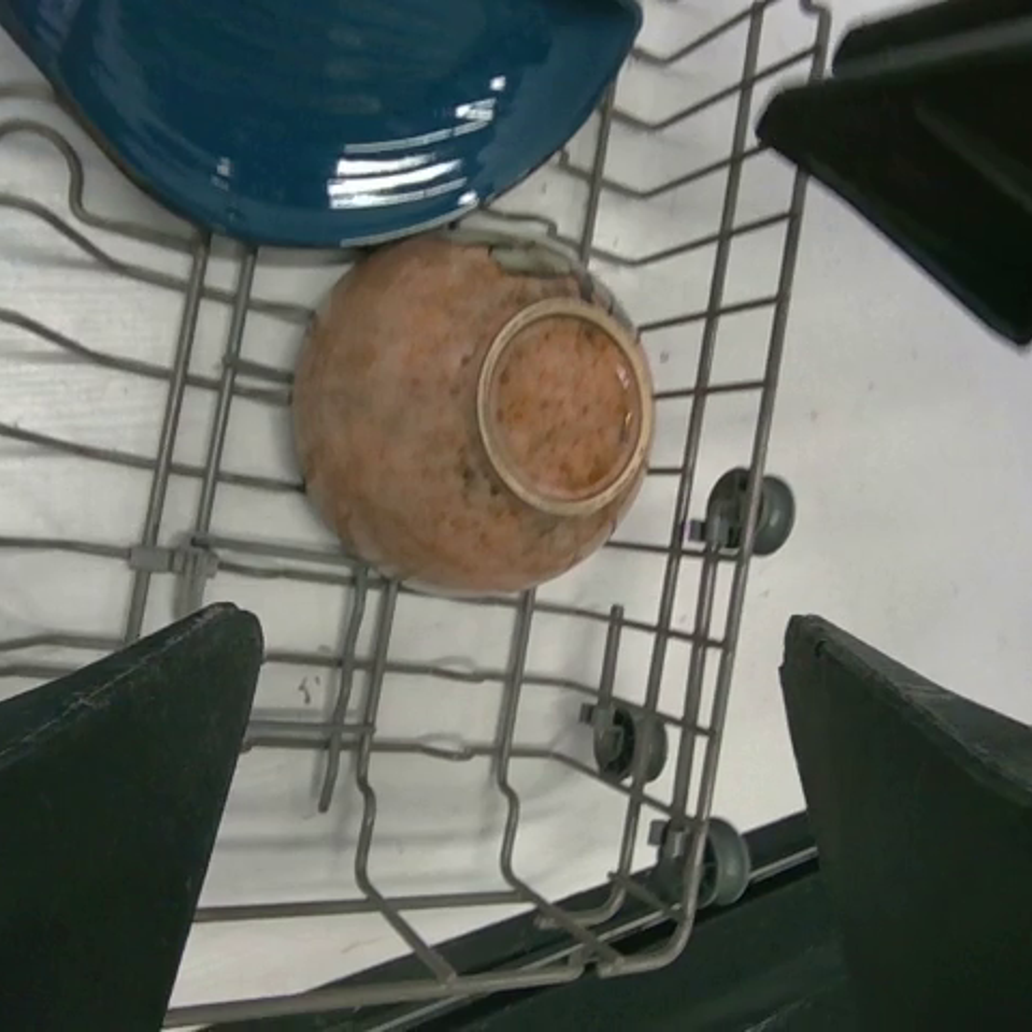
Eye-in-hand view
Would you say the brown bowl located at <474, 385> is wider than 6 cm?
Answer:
Yes.
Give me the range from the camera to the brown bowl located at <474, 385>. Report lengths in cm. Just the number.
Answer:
27.2
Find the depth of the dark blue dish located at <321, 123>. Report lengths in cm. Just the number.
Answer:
27.4
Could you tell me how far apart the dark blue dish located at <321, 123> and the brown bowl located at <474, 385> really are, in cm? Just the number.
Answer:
9.0
